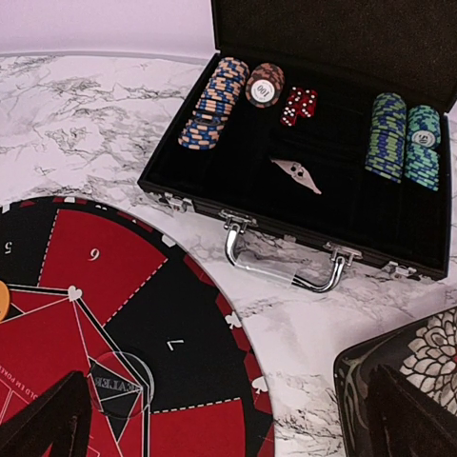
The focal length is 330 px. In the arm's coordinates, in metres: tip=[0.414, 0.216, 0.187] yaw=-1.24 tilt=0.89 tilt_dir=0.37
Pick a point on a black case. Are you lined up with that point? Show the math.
Black case: at (347, 49)
Where the gripper would land, going straight down: (238, 379)
Offset right in the image ~ 0.134 m
Offset up in the image ~ 0.316 m
Image right, in the arm's axes = (cos(yaw), sin(yaw)) = (cos(-1.24), sin(-1.24)) = (0.325, -0.946)
Image up, in the arm's axes = (-sin(yaw), cos(yaw)) = (0.946, 0.325)
Move = offset right * image right + offset up * image up = 0.134 * (0.325, -0.946) + 0.316 * (0.946, 0.325) = (0.342, -0.024) m
Goal = tip + move = (0.414, 0.216) + (0.342, -0.024) = (0.756, 0.192) m
Length of the move = sqrt(0.342**2 + (-0.024)**2) = 0.343 m
Lined up (within 0.02 m)? 0.343 >= 0.02, so no
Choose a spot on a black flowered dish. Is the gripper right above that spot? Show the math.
Black flowered dish: at (436, 386)
Where the gripper would land, going straight down: (238, 379)
Offset right in the image ~ 0.177 m
Offset up in the image ~ -0.028 m
Image right, in the arm's axes = (cos(yaw), sin(yaw)) = (cos(-1.24), sin(-1.24)) = (0.325, -0.946)
Image up, in the arm's axes = (-sin(yaw), cos(yaw)) = (0.946, 0.325)
Move = offset right * image right + offset up * image up = 0.177 * (0.325, -0.946) + (-0.028) * (0.946, 0.325) = (0.031, -0.177) m
Goal = tip + move = (0.414, 0.216) + (0.031, -0.177) = (0.445, 0.039) m
Length of the move = sqrt(0.031**2 + (-0.177)**2) = 0.180 m
Lined up (within 0.02 m)? 0.180 >= 0.02, so no
